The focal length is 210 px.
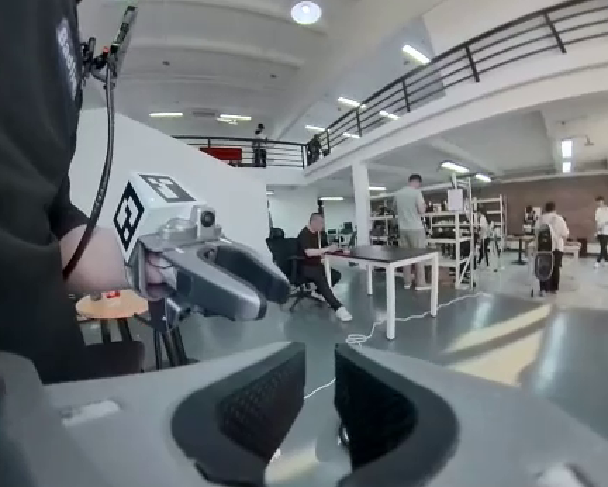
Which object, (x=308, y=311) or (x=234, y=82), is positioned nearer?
(x=308, y=311)

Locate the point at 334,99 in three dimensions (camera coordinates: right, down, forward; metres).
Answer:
(0.876, -4.472, 5.747)

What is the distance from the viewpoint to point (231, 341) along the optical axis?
1931mm

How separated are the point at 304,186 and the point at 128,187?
6457 millimetres

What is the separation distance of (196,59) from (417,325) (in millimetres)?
7240

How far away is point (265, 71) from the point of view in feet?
16.633

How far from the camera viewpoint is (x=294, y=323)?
2236mm

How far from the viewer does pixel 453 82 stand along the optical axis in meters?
2.094

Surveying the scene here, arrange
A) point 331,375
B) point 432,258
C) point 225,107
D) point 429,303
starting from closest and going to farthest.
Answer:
point 331,375
point 432,258
point 429,303
point 225,107

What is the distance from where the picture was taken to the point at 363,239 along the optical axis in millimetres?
4161

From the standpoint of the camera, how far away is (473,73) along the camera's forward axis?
5.966ft

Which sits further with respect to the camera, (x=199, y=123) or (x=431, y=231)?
(x=199, y=123)

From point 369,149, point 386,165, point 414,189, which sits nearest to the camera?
point 414,189

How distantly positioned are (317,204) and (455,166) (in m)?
4.148

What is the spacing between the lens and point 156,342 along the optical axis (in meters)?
1.354

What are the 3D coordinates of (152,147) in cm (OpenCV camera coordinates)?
(-260.1, -160.7, 304.7)

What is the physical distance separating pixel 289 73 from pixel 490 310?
283.60 inches

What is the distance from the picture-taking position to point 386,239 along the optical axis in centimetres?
379.4

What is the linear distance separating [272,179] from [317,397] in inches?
200.97

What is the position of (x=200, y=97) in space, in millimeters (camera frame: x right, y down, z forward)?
(-3403, -4623, 5699)

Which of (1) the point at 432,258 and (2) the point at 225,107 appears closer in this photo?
(1) the point at 432,258

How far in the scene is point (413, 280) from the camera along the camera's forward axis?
9.696 ft

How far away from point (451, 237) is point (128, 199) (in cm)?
342.8
